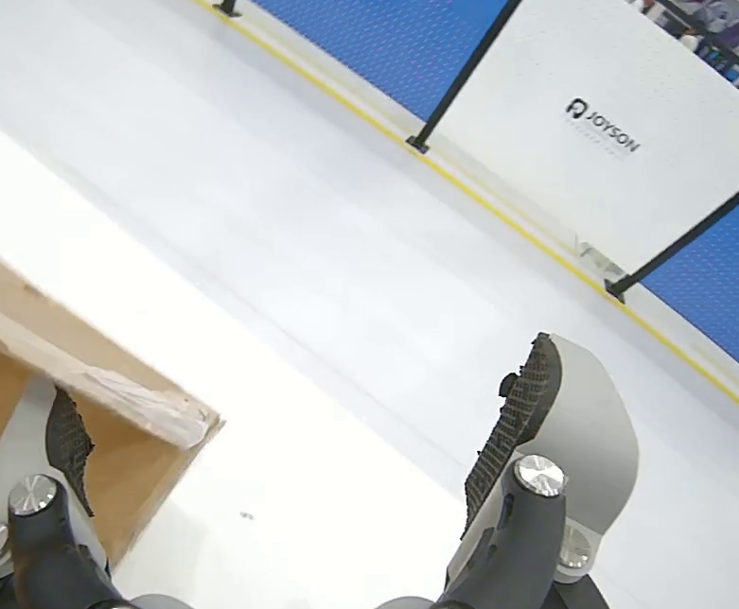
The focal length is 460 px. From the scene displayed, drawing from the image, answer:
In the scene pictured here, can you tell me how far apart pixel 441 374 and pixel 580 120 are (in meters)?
1.69

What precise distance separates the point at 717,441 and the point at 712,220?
1098mm

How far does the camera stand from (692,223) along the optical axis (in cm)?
253.8

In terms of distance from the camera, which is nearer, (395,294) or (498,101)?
(395,294)

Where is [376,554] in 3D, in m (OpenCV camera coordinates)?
(0.002, 0.213, 0.372)

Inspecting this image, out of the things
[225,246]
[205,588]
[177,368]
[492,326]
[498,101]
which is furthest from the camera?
[498,101]

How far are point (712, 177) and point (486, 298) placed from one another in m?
1.40

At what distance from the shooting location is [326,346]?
1353 mm

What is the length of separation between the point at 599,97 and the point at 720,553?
2038mm

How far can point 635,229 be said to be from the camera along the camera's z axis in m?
2.63

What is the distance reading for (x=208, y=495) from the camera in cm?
33.0

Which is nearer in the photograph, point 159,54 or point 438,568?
point 438,568

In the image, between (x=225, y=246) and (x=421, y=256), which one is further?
(x=421, y=256)

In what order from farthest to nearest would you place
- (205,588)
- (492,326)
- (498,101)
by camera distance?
1. (498,101)
2. (492,326)
3. (205,588)

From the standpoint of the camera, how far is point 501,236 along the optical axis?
2459 mm

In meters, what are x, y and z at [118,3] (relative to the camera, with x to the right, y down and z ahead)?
(-1.180, -1.413, 2.054)

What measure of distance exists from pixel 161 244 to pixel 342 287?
1.928 ft

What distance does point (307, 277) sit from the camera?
150.1 centimetres

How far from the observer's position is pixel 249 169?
171.7 centimetres

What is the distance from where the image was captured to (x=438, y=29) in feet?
7.93

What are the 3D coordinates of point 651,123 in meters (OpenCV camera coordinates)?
(1.336, -0.860, 2.376)

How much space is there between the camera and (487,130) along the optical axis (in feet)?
8.55

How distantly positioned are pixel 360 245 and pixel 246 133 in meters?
0.67
